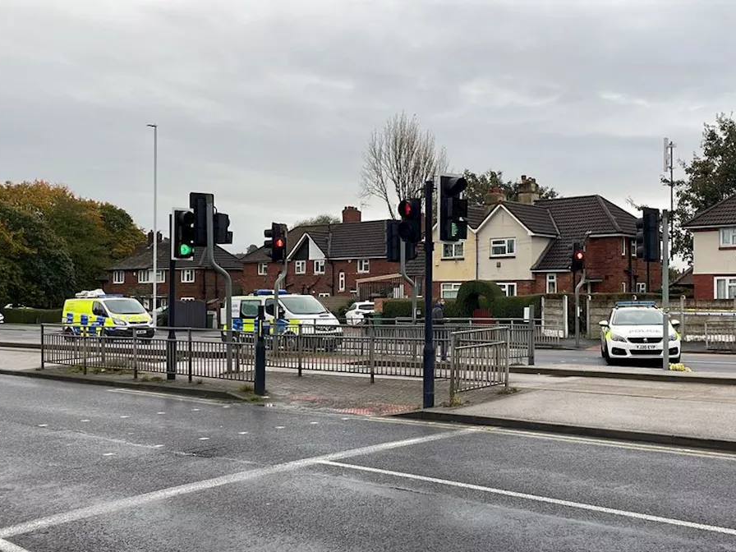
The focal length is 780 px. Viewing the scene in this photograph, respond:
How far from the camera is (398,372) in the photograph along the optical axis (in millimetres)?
15393

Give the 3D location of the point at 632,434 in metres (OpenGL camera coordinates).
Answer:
(3.29, -1.98, -9.58)

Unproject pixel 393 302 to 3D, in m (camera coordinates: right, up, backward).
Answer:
(1.42, -1.45, -42.53)

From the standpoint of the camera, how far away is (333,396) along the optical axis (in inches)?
542

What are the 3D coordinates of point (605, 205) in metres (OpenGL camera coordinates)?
(15.29, 4.52, -49.54)

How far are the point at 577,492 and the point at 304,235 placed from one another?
57.2 meters

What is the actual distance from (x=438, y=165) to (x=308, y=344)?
41362 millimetres

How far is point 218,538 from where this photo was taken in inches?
229

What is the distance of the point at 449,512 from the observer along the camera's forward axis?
20.7 feet

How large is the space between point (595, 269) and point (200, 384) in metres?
36.0

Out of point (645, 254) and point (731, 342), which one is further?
point (731, 342)

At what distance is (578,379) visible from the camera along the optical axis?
636 inches

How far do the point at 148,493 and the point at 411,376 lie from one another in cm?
859

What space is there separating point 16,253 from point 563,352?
190ft

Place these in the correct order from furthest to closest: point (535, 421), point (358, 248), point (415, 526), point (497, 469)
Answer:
point (358, 248) → point (535, 421) → point (497, 469) → point (415, 526)

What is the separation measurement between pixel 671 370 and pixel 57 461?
42.4 feet

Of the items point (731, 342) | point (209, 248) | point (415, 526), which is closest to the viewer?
point (415, 526)

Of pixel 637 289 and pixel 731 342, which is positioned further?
pixel 637 289

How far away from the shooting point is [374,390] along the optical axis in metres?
14.3

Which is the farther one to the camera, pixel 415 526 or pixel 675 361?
pixel 675 361

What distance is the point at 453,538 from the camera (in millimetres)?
5643

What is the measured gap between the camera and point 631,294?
32135 millimetres

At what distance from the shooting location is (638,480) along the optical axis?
24.0 feet
